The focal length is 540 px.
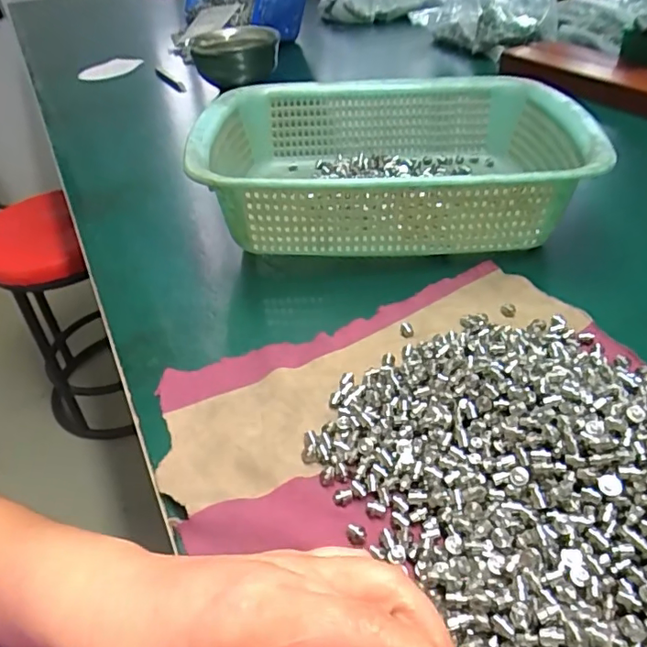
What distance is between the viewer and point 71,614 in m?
0.195

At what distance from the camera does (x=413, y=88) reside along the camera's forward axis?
50.0cm

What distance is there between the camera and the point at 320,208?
36.6 cm

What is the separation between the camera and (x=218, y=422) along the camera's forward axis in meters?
0.303

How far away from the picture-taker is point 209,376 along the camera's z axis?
33.3cm

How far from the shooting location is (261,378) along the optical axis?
1.071 feet

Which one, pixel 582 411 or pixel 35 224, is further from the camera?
pixel 35 224

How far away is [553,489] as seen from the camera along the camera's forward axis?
9.33 inches

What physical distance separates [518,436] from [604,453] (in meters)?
0.036

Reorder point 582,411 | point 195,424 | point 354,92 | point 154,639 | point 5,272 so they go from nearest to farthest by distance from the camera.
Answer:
point 154,639, point 582,411, point 195,424, point 354,92, point 5,272

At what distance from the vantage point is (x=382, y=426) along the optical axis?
0.905 ft

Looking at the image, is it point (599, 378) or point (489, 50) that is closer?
point (599, 378)

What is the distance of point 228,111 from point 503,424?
0.367 meters

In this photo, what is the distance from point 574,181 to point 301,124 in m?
0.281

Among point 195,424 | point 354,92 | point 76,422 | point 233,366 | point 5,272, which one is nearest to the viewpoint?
point 195,424

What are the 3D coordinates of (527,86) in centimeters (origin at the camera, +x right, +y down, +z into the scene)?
(17.8, -20.7, 47.0)

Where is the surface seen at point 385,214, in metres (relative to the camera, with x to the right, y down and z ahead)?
(0.042, -0.074, 0.366)

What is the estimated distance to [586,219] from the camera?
668mm

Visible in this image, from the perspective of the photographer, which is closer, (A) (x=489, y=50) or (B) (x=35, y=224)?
(A) (x=489, y=50)

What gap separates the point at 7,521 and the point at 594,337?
33.9cm

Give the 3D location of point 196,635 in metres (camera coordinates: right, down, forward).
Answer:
(-0.039, 0.097, 0.167)

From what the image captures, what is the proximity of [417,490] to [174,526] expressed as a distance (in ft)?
0.378

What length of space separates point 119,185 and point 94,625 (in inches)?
21.46
